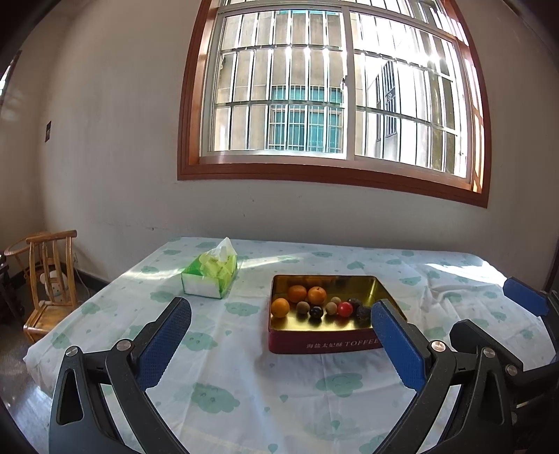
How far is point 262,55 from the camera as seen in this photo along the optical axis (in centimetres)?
84.6

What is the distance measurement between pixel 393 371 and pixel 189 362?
12.38 inches

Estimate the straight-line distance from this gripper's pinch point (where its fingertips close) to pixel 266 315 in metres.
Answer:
0.29

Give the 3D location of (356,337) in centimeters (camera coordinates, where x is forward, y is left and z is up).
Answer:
(29.2, -11.7, -15.7)

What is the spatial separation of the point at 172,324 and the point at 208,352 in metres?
0.26

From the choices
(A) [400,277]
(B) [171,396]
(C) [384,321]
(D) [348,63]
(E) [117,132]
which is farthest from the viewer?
(E) [117,132]

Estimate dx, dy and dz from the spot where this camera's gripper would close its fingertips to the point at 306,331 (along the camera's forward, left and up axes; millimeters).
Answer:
(156, -37, -102)

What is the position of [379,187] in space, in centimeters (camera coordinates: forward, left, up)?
(78.3, -39.7, 19.9)

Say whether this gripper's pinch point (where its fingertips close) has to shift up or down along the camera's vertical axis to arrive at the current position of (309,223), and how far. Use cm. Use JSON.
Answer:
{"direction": "up", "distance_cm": 8.8}

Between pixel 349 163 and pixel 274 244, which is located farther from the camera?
pixel 349 163

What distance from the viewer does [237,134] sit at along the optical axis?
1015mm

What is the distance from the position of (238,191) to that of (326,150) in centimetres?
47.2

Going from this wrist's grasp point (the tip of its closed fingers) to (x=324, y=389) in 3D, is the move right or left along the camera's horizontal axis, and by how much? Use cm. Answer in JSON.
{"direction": "right", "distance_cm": 6.0}

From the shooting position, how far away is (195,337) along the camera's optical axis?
318 mm

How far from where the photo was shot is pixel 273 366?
278mm

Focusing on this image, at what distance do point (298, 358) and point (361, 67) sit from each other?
1.23 m

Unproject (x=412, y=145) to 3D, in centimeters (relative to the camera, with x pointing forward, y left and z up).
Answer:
(90.3, -69.4, 48.2)

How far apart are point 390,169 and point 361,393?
0.84 m

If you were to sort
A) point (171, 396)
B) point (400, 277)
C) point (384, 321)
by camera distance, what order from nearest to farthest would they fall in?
point (384, 321), point (171, 396), point (400, 277)

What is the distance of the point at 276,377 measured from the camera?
25.8 centimetres

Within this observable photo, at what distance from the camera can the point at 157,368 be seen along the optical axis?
0.217ft

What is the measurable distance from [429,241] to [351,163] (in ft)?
1.67

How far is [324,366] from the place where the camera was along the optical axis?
10.94 inches

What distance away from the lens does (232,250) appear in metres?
0.51

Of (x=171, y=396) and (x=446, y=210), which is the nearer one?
(x=171, y=396)

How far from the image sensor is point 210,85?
2.803 ft

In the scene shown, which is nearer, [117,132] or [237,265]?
[237,265]
